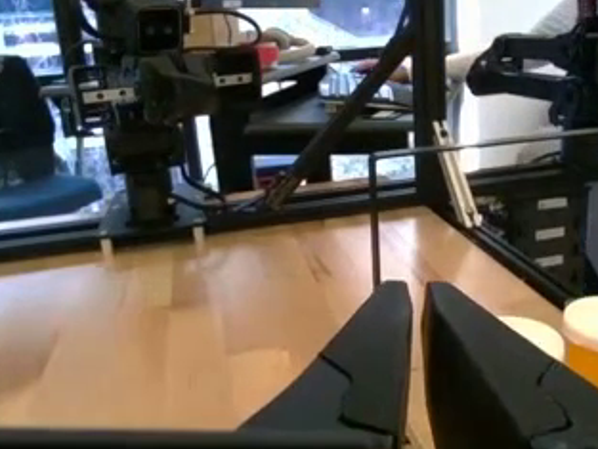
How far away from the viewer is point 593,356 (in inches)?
10.41

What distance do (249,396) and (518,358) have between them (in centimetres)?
39.7

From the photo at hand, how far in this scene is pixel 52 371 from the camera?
515 mm

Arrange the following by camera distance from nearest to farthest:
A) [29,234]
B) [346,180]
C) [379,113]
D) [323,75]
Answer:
[29,234]
[346,180]
[379,113]
[323,75]

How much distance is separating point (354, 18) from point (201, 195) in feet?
10.111

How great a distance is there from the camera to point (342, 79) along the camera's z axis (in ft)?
4.469

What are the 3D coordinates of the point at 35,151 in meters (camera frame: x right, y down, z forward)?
(-1.247, -0.350, 3.072)

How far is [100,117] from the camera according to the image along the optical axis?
23.38 inches

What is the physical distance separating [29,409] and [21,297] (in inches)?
8.80

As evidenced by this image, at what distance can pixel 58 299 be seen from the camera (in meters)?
0.653

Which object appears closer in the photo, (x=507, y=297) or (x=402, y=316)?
(x=402, y=316)

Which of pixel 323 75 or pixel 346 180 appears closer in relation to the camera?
pixel 346 180

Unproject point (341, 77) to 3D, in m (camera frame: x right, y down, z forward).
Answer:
(0.099, -0.335, 1.397)

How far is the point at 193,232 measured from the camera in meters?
0.785

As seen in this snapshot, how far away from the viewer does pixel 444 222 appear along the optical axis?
2.492 feet

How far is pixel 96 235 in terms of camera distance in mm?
776

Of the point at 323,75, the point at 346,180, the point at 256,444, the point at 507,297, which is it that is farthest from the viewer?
the point at 323,75

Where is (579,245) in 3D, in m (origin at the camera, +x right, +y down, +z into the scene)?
(0.427, 0.032, 0.901)

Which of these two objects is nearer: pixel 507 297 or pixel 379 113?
pixel 507 297

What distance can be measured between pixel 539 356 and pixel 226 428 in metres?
0.370

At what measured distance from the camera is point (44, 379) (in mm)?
504

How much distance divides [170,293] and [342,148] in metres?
0.444

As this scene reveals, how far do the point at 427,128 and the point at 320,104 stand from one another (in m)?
0.523
